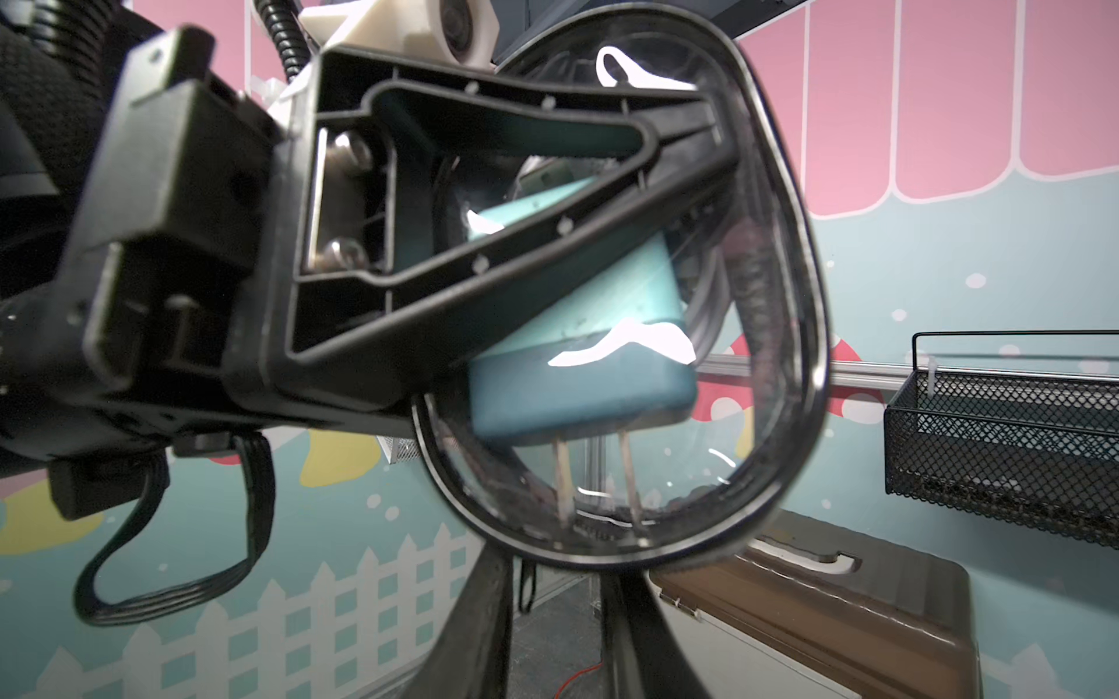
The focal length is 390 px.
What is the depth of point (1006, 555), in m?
0.43
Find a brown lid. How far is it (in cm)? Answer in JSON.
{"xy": [860, 605], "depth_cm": 39.6}
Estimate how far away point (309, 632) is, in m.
0.56
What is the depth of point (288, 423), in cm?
7.6
